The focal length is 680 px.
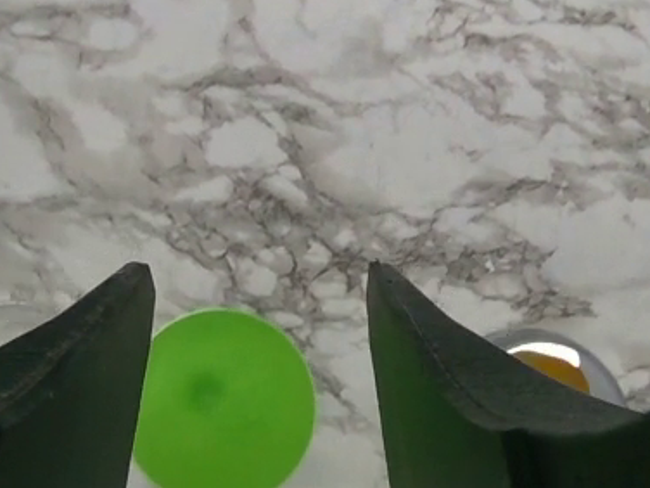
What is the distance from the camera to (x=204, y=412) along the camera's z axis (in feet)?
0.95

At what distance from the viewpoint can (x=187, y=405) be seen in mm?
290

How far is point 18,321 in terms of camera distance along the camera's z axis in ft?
1.38

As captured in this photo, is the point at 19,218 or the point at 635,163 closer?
the point at 19,218

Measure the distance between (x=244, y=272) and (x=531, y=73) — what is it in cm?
28.5

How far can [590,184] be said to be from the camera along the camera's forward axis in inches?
21.42

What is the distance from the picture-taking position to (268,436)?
294 mm

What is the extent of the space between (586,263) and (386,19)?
245 mm

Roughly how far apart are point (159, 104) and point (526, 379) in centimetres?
42.9

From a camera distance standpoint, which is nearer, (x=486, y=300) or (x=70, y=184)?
(x=70, y=184)

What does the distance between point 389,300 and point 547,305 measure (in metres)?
0.43

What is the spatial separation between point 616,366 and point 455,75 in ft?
0.82

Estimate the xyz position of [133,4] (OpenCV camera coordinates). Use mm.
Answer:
(-141, -177, 481)

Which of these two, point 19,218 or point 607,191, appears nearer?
point 19,218

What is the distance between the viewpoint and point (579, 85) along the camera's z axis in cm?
55.8

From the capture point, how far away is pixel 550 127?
0.55 m

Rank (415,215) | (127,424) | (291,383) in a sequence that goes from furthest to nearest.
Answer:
(415,215) → (291,383) → (127,424)

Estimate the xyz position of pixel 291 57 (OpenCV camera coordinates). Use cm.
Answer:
(-2.6, -14.1, 50.3)

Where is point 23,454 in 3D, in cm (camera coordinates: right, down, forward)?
(-3.4, 2.4, 7.6)

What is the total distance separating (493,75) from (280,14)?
17.7 centimetres

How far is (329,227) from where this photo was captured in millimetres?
488

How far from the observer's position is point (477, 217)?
0.52 metres

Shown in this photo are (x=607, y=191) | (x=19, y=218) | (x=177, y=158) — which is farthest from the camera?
(x=607, y=191)
